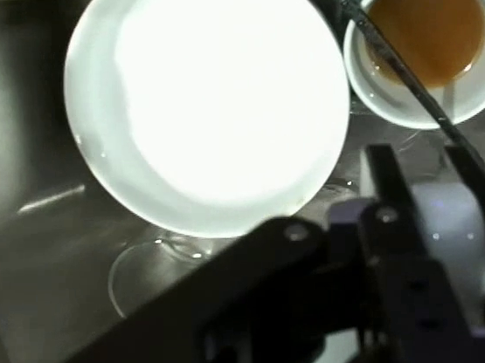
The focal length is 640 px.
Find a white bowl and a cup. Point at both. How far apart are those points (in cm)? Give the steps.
White bowl: pixel (208, 92), depth ≈ 36.4 cm
Cup: pixel (464, 97), depth ≈ 35.9 cm
Difference across the image ≈ 14.4 cm
Depth difference = 36.4 - 35.9 = 0.5 cm
Straight-line distance = √(difference across the image² + depth difference²) = √(14.4² + 0.5²) = 14.4 cm
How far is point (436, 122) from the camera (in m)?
0.344
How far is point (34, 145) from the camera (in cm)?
38.0
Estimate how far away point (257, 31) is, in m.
0.347
